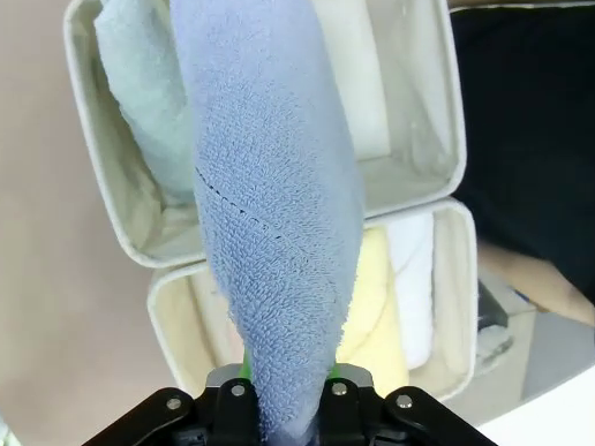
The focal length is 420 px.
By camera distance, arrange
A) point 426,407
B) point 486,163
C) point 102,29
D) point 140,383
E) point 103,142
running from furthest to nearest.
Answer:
point 140,383, point 486,163, point 103,142, point 102,29, point 426,407

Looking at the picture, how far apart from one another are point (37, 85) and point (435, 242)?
0.447 m

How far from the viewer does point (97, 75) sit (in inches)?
10.93

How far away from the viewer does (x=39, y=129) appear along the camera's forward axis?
37.8cm

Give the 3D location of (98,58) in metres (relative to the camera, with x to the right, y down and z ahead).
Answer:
(-0.150, -0.126, 0.277)

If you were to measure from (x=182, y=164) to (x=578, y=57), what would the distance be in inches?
14.88

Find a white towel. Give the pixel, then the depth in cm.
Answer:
[415,256], 40.9 cm

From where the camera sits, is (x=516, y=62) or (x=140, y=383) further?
(x=140, y=383)

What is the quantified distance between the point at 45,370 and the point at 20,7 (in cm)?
45.1

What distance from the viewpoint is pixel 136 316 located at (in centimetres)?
46.3

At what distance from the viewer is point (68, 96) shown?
375mm

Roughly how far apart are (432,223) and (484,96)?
155 mm

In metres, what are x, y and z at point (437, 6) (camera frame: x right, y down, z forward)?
(0.111, -0.170, 0.287)

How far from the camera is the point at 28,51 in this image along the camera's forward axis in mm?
350

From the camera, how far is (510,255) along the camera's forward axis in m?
0.512

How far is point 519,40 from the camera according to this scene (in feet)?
1.219

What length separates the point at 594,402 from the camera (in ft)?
2.447

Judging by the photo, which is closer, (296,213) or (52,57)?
(296,213)
